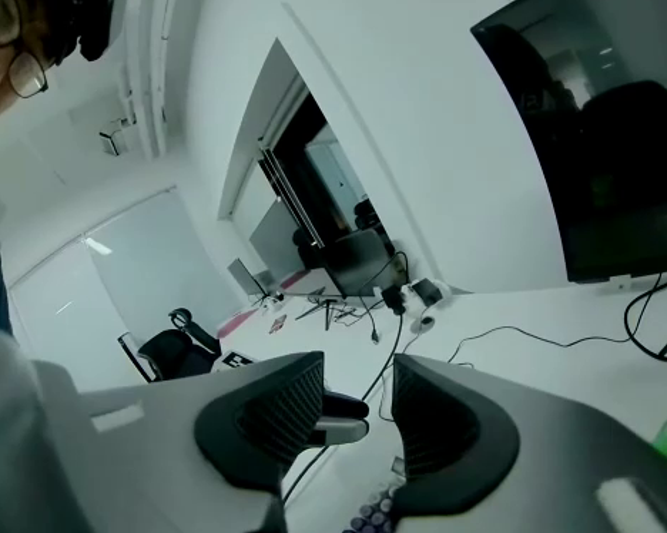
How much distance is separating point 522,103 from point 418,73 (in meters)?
0.334

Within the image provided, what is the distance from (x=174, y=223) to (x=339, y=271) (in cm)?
223.5

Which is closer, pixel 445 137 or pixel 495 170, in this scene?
pixel 495 170

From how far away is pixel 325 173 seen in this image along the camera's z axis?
42.39 inches

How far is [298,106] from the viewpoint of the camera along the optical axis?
35.35 inches

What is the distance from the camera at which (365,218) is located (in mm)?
1025

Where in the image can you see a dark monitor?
(633, 137)

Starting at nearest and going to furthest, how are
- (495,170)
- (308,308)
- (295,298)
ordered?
(495,170), (308,308), (295,298)

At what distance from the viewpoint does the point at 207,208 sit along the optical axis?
2.243 meters

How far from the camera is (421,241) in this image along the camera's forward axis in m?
0.597

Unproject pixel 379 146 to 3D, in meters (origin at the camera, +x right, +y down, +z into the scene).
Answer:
(0.123, -0.337, 0.538)

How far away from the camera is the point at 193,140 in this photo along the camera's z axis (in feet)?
5.782

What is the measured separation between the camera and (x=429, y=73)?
1.128 ft

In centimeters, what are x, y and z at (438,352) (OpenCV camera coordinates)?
(21.0, 18.1, 39.4)

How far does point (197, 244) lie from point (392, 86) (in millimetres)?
2436

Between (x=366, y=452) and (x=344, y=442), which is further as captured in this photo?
(x=366, y=452)

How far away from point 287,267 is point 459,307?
660mm

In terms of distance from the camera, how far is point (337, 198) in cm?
112.4

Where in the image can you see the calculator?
(369, 523)
